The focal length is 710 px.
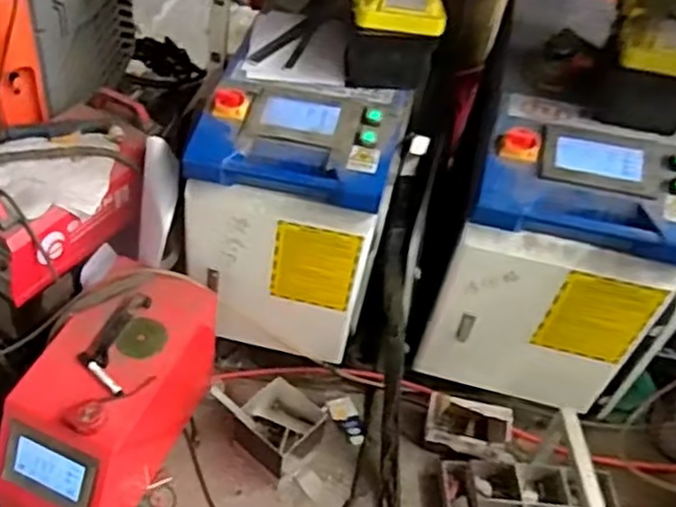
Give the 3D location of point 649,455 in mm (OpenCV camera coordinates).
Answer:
(773, 530, 1971)

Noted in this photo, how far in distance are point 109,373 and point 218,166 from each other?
1.584 feet

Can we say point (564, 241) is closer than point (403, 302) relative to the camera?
Yes

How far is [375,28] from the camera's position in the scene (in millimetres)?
1529

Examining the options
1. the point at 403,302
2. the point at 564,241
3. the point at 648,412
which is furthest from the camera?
the point at 648,412

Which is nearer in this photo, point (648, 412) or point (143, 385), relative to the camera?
point (143, 385)

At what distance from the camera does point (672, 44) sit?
1494 mm

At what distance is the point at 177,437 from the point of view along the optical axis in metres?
1.698

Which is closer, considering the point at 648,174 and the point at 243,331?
the point at 648,174

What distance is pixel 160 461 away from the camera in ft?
5.452

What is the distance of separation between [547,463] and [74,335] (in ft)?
3.731

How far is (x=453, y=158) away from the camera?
8.102 feet

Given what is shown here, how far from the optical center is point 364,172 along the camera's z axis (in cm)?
147.2

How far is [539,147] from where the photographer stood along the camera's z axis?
1.550m

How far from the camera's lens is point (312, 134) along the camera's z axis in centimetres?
151.7

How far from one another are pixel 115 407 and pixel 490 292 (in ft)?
2.747

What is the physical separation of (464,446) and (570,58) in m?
0.905

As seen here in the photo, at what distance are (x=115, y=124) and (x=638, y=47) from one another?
111.2 cm

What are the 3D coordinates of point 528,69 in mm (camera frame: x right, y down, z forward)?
(396, -393, 1744)

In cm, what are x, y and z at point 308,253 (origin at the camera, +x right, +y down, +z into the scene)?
(-7.6, 0.7, 159.1)

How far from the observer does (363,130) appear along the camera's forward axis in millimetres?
1541

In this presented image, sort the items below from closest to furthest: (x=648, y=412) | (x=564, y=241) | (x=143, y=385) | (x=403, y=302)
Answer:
(x=143, y=385), (x=564, y=241), (x=403, y=302), (x=648, y=412)

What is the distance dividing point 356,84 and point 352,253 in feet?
1.190
